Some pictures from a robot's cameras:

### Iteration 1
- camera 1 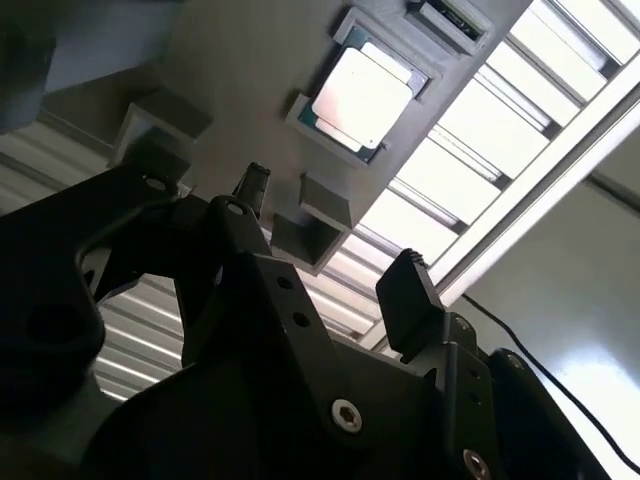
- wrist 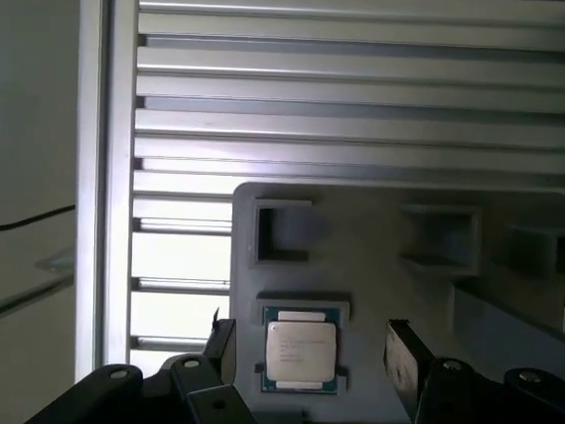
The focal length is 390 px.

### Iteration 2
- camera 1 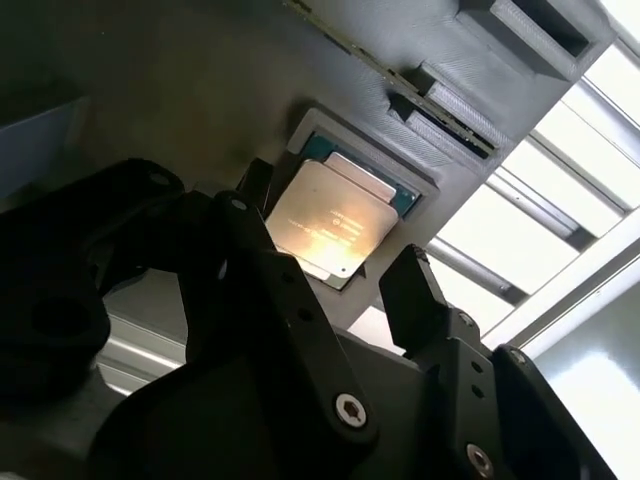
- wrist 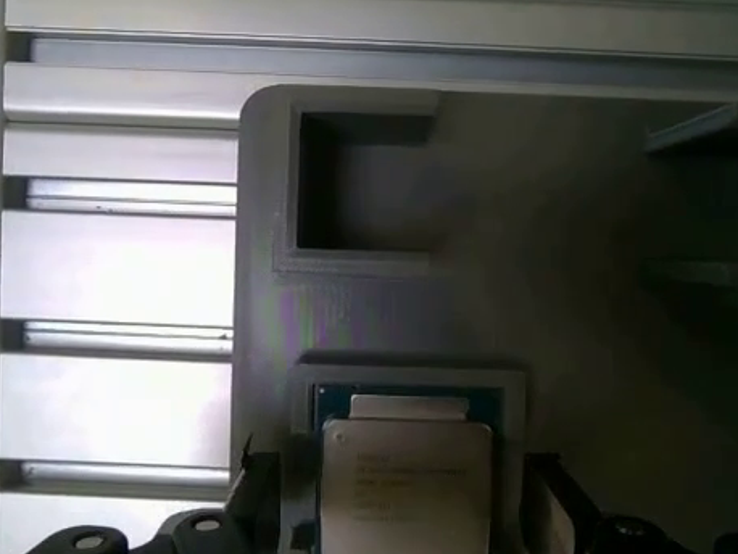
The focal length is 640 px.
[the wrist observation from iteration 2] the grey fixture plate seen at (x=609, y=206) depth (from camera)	17 centimetres.
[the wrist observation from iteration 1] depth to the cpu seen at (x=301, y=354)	24 centimetres.
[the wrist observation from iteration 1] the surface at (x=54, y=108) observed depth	107 centimetres.
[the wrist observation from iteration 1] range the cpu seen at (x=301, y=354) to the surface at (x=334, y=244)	7 centimetres.
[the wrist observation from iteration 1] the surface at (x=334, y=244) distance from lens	25 centimetres.
